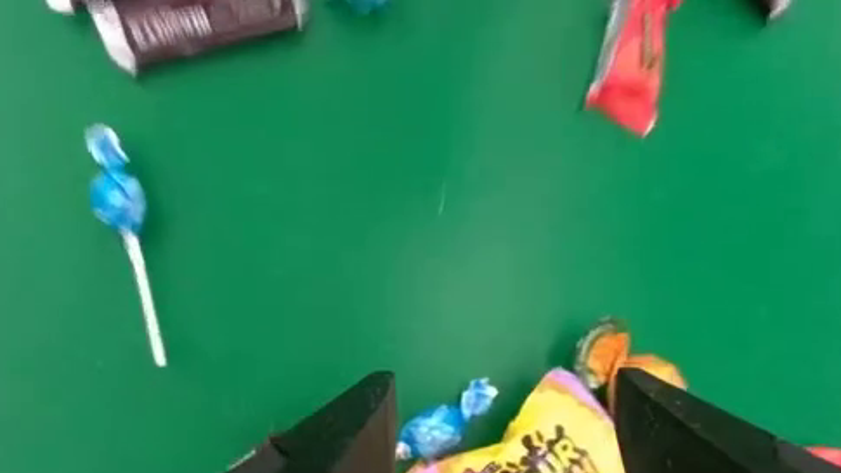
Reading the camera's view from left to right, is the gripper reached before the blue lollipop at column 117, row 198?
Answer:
No.
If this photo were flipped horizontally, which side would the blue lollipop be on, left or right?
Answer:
Right.
